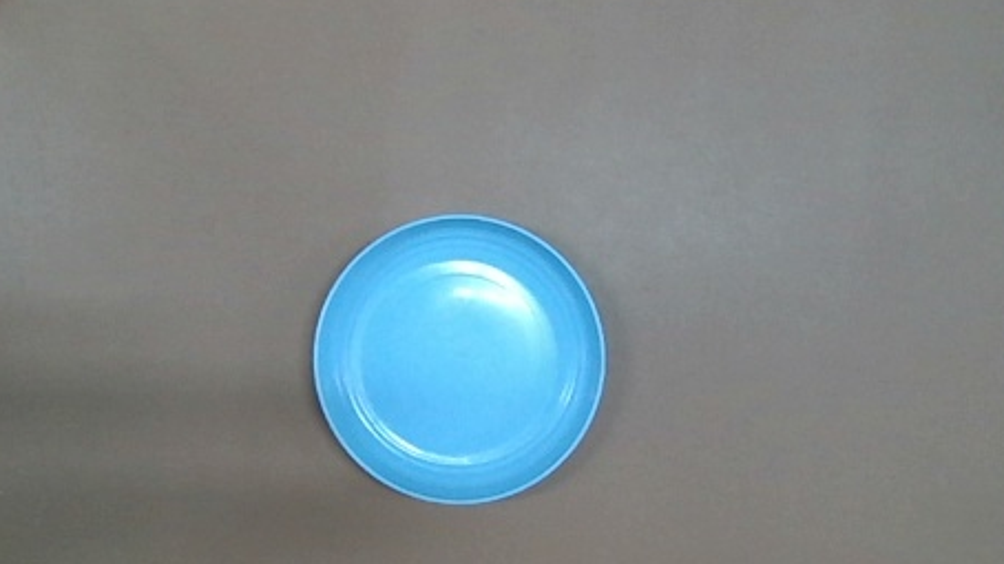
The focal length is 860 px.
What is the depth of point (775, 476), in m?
0.609
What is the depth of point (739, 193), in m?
0.598
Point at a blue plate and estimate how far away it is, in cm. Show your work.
Pixel: (458, 337)
Edges: (315, 360), (604, 360)
Size in the image = 604 - 315 = 289 px
True size ≈ 19.7 cm
Depth = focal length × true size / size in the image = 860 × 19.7 / 289 = 58.6 cm
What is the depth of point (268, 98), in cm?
59.4
